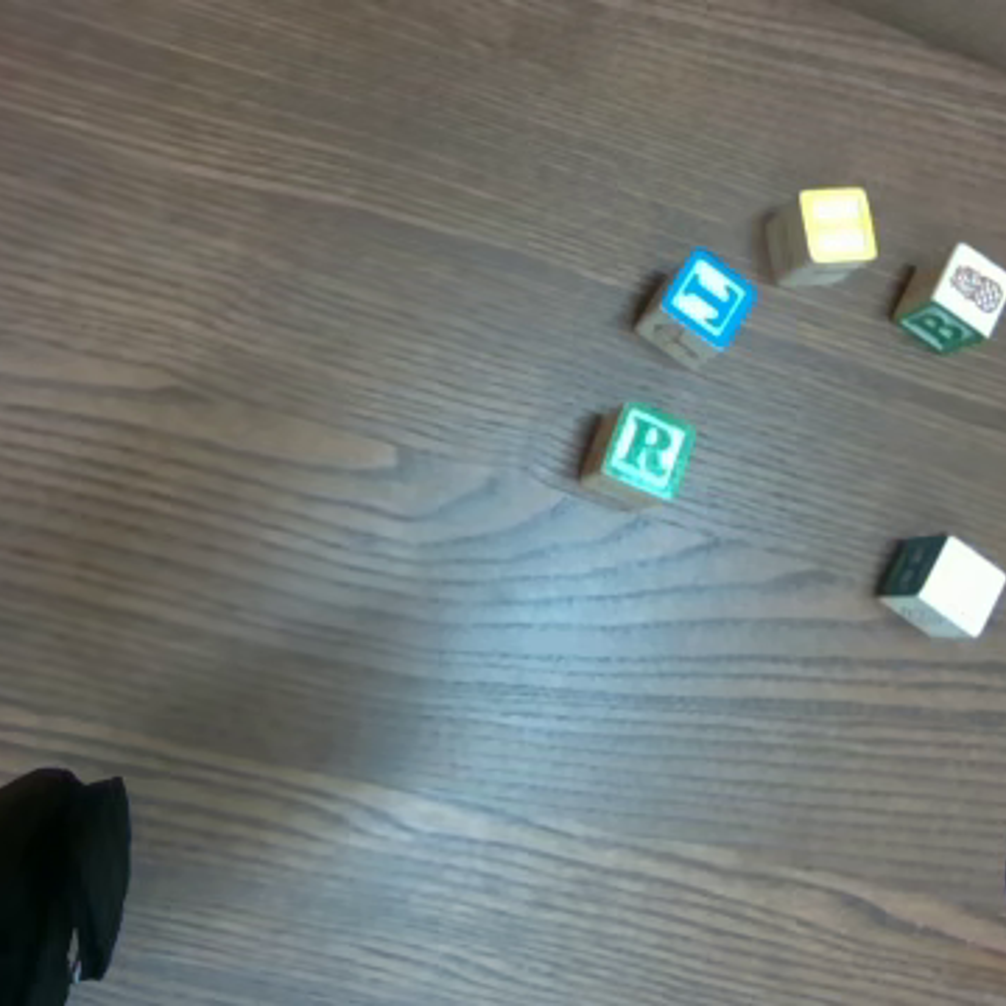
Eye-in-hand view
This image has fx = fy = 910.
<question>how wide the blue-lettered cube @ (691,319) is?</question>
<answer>Around 0.032 metres.</answer>
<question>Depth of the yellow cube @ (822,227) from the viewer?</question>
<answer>Around 0.360 metres.</answer>
